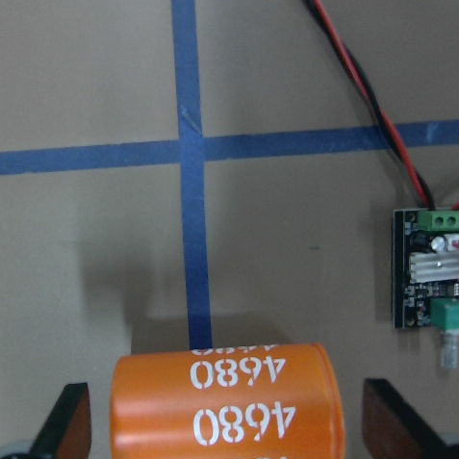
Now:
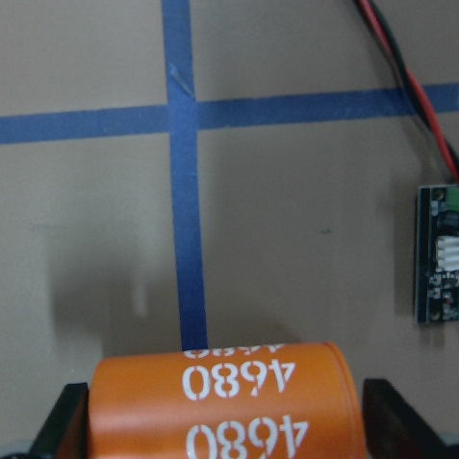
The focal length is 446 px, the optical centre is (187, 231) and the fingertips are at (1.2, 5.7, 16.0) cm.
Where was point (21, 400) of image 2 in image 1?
[49, 395]
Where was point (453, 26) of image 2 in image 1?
[421, 74]
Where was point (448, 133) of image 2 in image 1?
[418, 164]
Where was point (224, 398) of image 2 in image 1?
[225, 387]
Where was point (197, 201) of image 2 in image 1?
[204, 221]
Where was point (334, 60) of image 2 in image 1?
[320, 102]
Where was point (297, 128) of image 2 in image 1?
[289, 160]
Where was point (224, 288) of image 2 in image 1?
[227, 297]
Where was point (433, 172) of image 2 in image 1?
[406, 198]
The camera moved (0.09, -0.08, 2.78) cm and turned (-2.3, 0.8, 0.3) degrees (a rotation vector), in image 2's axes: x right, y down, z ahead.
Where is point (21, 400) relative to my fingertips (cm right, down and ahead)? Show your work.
Match in image 1: (49, 395)
Lens distortion: small
Without the rotation = (49, 395) rotated by (2.3, -0.8, -0.3) degrees = (45, 376)
Parallax in x = 45 − 21 = 24 px
Pixels from centre = 45 − 187 = -142 px
Depth = (focal length × move right − pixels from centre × move ahead) / parallax = (446 × 0.09 − (-142) × 2.78) / 24 = (40.14 − (-394.76)) / 24 = 434.9 / 24 = 18.1 cm
Right of the camera = (x − centre x) × depth / focal length = (21 − 187) × 18.1 / 446 = -6.7 cm
Down from the camera = (y − centre y) × depth / focal length = (400 − 231) × 18.1 / 446 = 6.9 cm
From the fingertips = (right, down, depth) − fingertips = (-6.7, 6.9, 18.1) − (1.2, 5.7, 16.0) = (-7.9, 1.2, 2.1) cm
Would closing now pinch that exact spot? no
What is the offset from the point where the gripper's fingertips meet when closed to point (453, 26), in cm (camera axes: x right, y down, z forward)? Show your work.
Match in image 1: (421, 74)
Lens distortion: small
Without the rotation = (421, 74) rotated by (2.3, -0.8, -0.3) degrees = (416, 54)
Parallax in x = 416 − 453 = -37 px
Pixels from centre = 416 − 187 = 229 px
Depth = (focal length × move right − pixels from centre × move ahead) / parallax = (446 × 0.09 − 229 × 2.78) / (-37) = (40.14 − 636.62) / (-37) = -596.48 / (-37) = 16.1 cm
Right of the camera = (x − centre x) × depth / focal length = (453 − 187) × 16.1 / 446 = 9.6 cm
Down from the camera = (y − centre y) × depth / focal length = (26 − 231) × 16.1 / 446 = -7.4 cm
From the fingertips = (right, down, depth) − fingertips = (9.6, -7.4, 16.1) − (1.2, 5.7, 16.0) = (8.4, -13.1, 0.1) cm
Would closing now pinch that exact spot? no
